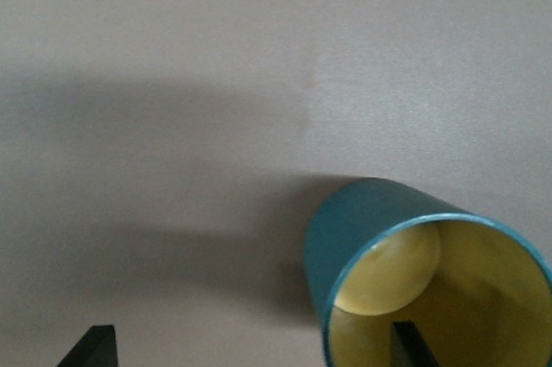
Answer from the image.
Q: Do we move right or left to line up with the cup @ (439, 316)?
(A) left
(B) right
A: (B)
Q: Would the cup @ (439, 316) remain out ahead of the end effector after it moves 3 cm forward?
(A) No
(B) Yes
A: (B)
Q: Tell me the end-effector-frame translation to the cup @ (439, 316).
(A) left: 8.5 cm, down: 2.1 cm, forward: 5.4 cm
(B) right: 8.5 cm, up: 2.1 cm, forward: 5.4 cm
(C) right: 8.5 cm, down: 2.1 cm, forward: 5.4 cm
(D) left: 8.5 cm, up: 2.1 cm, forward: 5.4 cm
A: (C)
